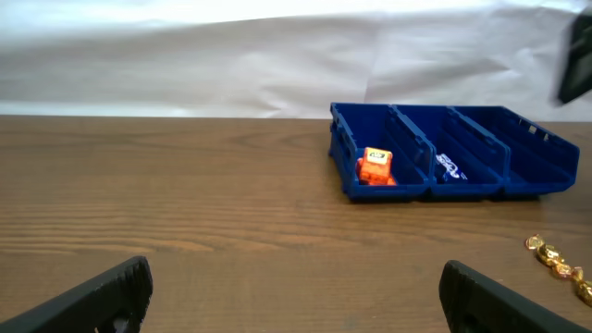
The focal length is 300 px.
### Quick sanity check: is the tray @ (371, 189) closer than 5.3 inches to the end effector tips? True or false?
false

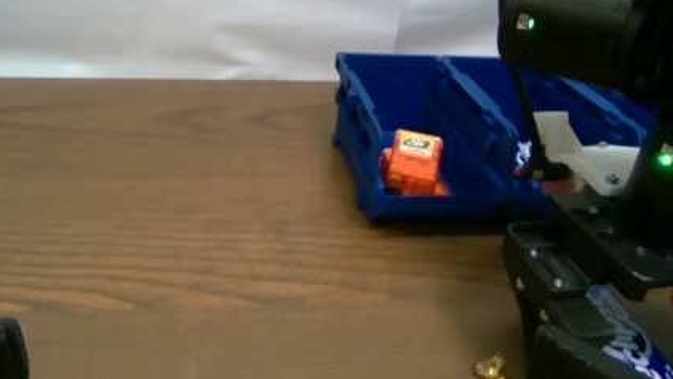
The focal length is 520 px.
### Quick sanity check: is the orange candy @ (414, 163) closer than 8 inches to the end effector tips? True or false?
false

